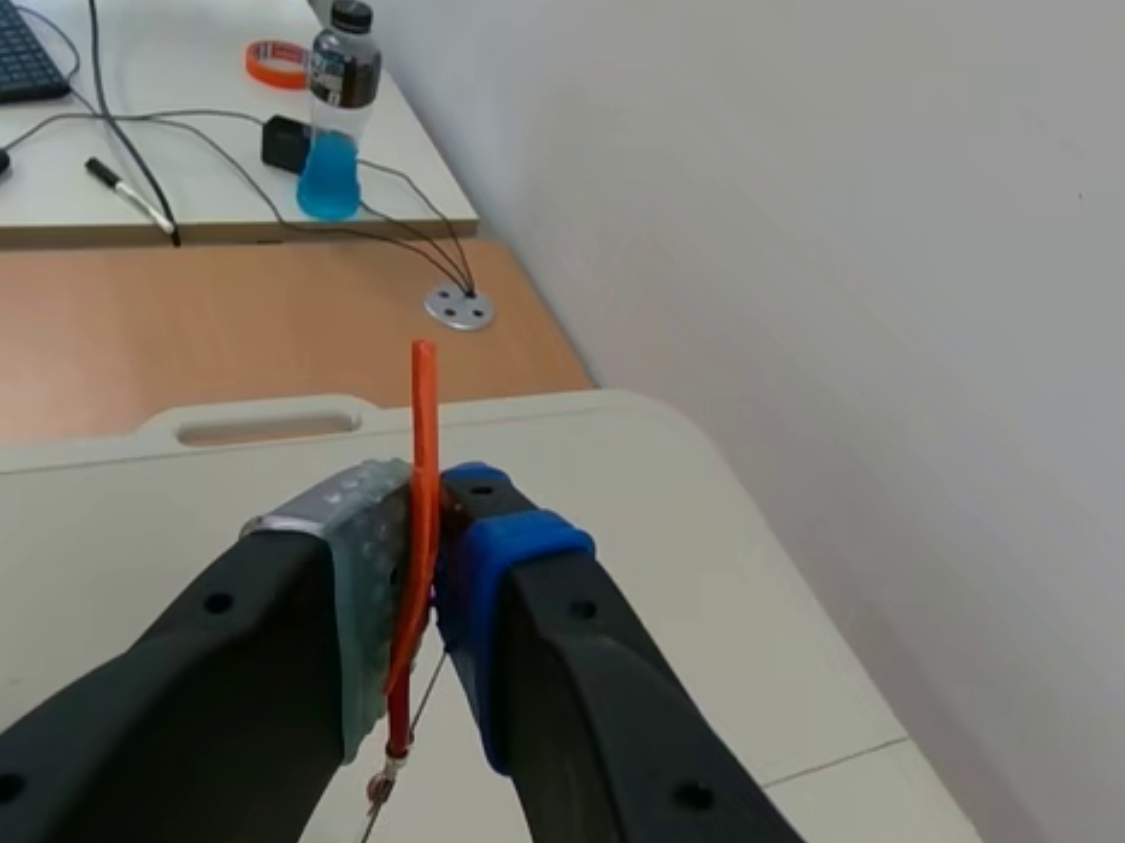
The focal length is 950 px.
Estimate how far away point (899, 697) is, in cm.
68.3
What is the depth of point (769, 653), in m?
0.502
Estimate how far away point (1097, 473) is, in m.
0.534
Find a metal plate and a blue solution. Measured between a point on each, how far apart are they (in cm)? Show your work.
Metal plate: at (466, 314), depth ≈ 97.4 cm
Blue solution: at (326, 189), depth ≈ 99.6 cm
Gap in the image plane ≈ 20.3 cm
Depth gap = 99.6 − 97.4 = 2.2 cm
Total distance = √(gap in the image plane² + depth gap²) = √(20.3² + 2.2²) = 20.4 cm
